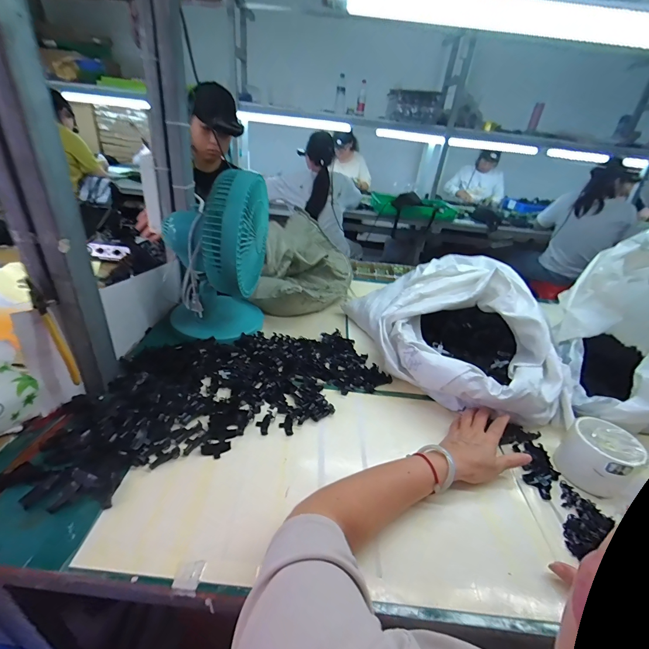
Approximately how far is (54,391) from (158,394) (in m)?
0.146

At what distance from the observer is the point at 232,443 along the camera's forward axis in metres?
0.487

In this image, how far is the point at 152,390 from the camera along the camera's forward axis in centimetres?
53.7

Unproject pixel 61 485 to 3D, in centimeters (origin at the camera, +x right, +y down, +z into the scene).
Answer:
(-31.7, 19.3, 39.8)

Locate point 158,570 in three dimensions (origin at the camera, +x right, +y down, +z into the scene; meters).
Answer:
(-0.171, 0.254, 0.341)

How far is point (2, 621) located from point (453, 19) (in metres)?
1.252

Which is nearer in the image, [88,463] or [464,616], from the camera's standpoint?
[464,616]

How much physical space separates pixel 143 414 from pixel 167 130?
0.573m

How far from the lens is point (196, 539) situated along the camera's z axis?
0.372m

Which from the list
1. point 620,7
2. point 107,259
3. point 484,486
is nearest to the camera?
point 484,486

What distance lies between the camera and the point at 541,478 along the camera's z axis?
1.612 ft

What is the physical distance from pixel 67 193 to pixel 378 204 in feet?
8.171

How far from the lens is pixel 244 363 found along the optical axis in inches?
25.28

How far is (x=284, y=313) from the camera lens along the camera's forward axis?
2.707ft

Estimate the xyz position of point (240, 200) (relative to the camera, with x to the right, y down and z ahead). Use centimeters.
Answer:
(-13.9, -20.4, 56.3)

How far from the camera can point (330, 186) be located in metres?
2.274

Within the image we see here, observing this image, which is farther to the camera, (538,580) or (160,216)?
(160,216)

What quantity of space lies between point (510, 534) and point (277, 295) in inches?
23.69

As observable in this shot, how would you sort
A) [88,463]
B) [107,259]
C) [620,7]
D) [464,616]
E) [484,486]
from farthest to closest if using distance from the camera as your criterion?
1. [107,259]
2. [620,7]
3. [484,486]
4. [88,463]
5. [464,616]

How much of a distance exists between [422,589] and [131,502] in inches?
13.60

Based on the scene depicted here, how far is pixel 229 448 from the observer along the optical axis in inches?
18.86

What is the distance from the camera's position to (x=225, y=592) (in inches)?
13.13
